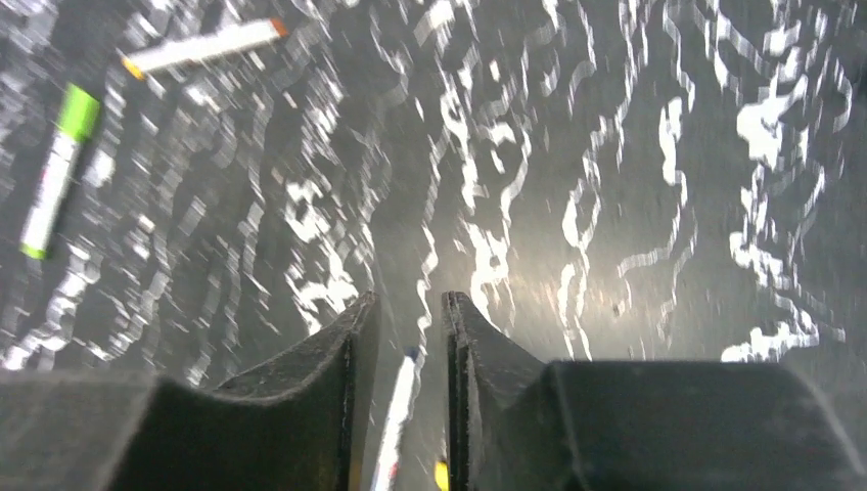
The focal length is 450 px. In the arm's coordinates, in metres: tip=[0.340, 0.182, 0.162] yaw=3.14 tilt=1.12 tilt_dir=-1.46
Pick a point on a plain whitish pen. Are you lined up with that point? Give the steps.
Plain whitish pen: pixel (402, 396)
Spot straight below the gripper: (464, 326)
Offset right in the picture ≈ -0.041 m
Offset up in the picture ≈ -0.043 m
Picture right, in the arm's axes = (cos(yaw), sin(yaw)) = (cos(3.14), sin(3.14)) = (-1.000, 0.002)
Picture up, in the arm's axes = (-sin(yaw), cos(yaw)) = (-0.002, -1.000)
Move = offset right × picture right + offset up × picture up = -0.041 × (-1.000, 0.002) + (-0.043) × (-0.002, -1.000) = (0.041, 0.043) m
New position = tip + move = (0.340, 0.182) + (0.041, 0.043) = (0.381, 0.225) m
Length of the move = √(0.041² + 0.043²) = 0.059 m
Lined up (within 0.02 m)? 0.059 ≥ 0.02, so no
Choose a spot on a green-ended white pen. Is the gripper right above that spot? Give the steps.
Green-ended white pen: pixel (80, 112)
Spot straight below the gripper: (464, 326)
Offset right in the picture ≈ -0.309 m
Offset up in the picture ≈ 0.178 m
Picture right, in the arm's axes = (cos(yaw), sin(yaw)) = (cos(3.14), sin(3.14)) = (-1.000, 0.002)
Picture up, in the arm's axes = (-sin(yaw), cos(yaw)) = (-0.002, -1.000)
Move = offset right × picture right + offset up × picture up = -0.309 × (-1.000, 0.002) + 0.178 × (-0.002, -1.000) = (0.309, -0.179) m
New position = tip + move = (0.340, 0.182) + (0.309, -0.179) = (0.649, 0.003) m
Length of the move = √(0.309² + (-0.179)²) = 0.357 m
Lined up (within 0.02 m)? 0.357 ≥ 0.02, so no
